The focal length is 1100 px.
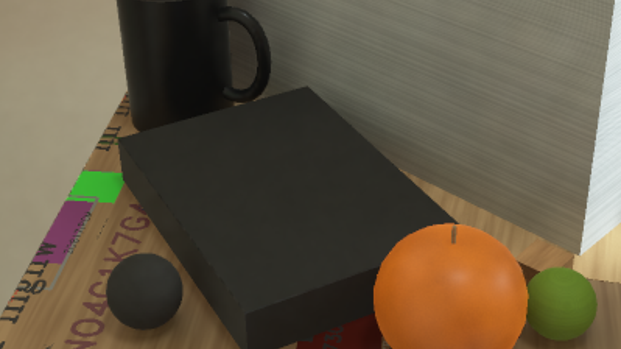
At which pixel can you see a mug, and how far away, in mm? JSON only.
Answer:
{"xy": [181, 41], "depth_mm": 748}

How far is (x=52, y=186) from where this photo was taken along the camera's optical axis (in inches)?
92.38

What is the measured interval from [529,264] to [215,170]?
0.203m

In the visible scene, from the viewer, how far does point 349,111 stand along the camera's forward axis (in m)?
0.768

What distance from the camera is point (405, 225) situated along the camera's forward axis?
25.34 inches

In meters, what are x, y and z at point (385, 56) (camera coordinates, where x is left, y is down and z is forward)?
(-0.049, -0.077, 0.719)

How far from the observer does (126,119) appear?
82.0 cm

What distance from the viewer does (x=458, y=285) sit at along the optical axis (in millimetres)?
546

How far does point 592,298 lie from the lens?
592 mm

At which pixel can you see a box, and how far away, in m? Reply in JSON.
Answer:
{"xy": [276, 214], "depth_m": 0.655}

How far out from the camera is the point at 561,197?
0.662m

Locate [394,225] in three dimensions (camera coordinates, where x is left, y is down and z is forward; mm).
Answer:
(-49, 30, 644)

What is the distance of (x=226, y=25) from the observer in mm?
775
